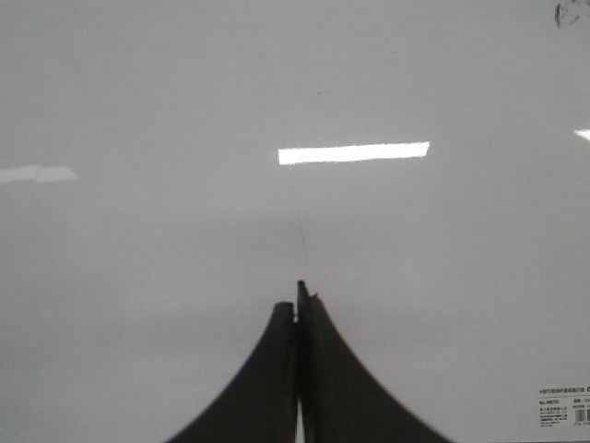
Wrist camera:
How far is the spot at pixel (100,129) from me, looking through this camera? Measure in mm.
It's 319 millimeters away.
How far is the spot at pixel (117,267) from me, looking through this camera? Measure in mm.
It's 327 millimeters away.
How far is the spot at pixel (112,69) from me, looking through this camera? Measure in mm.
It's 315 millimeters away.
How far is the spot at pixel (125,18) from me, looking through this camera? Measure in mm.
It's 313 millimeters away.
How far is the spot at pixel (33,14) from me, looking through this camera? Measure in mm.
It's 317 millimeters away.
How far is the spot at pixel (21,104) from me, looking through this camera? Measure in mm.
It's 323 millimeters away.
